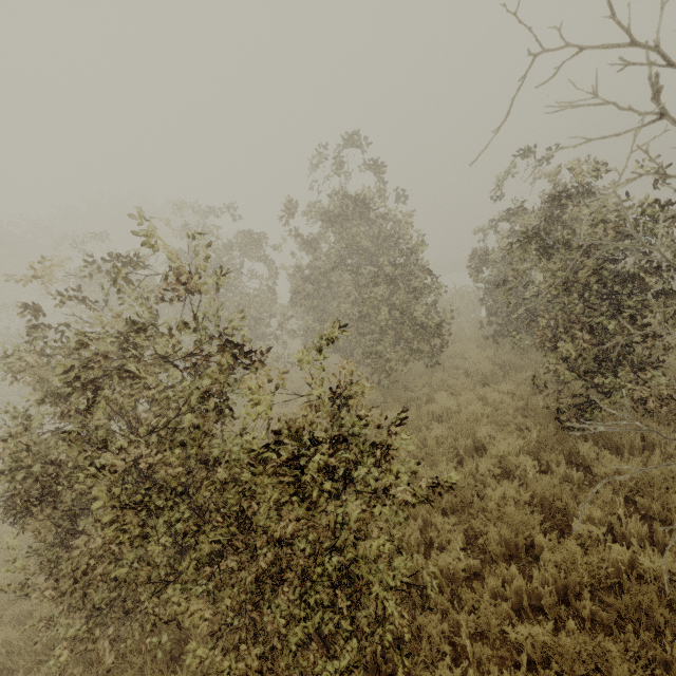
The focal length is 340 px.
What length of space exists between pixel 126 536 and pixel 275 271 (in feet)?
36.7

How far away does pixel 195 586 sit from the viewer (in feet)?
8.46

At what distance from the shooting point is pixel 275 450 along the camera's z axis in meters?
1.87

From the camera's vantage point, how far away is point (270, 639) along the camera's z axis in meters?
2.82

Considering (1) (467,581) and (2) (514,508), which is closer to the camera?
(1) (467,581)

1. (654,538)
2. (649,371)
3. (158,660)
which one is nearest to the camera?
(158,660)

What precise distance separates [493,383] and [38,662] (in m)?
10.2

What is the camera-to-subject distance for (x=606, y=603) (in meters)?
3.69

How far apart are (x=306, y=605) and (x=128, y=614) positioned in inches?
108

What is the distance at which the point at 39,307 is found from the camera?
4.39 metres

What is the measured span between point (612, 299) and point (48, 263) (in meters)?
30.7

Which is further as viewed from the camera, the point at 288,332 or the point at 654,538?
the point at 288,332

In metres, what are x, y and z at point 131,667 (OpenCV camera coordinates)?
(-2.50, 3.98, 4.09)

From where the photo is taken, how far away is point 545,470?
5.83 metres

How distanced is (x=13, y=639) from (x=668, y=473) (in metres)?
9.39

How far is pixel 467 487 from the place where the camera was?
5438 millimetres

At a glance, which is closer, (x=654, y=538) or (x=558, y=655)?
(x=558, y=655)

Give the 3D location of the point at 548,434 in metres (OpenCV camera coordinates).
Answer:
(3.60, 1.65, 5.78)

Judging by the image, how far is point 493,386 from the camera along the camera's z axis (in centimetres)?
877

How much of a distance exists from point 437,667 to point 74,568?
366 cm

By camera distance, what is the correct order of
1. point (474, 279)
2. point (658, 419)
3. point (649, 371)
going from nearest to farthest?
point (649, 371), point (658, 419), point (474, 279)

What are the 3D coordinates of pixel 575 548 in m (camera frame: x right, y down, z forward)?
(2.66, 2.36, 3.79)
